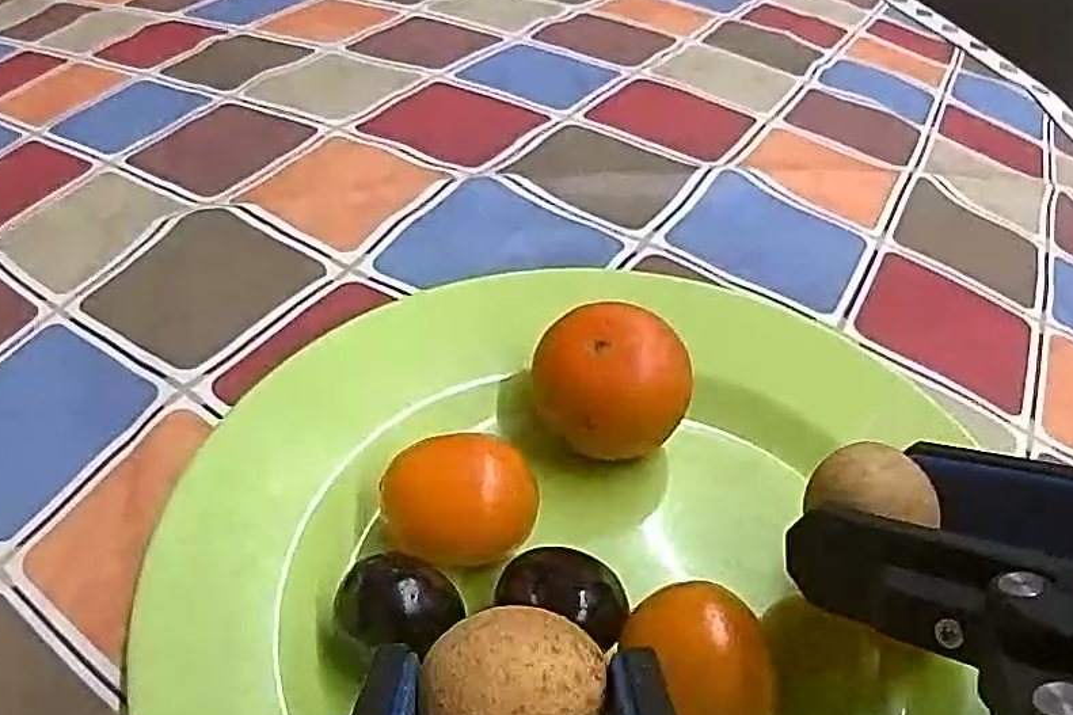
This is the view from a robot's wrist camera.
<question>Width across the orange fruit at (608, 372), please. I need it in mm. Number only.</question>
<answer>40</answer>
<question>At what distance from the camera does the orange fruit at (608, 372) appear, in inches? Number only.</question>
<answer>7.9</answer>
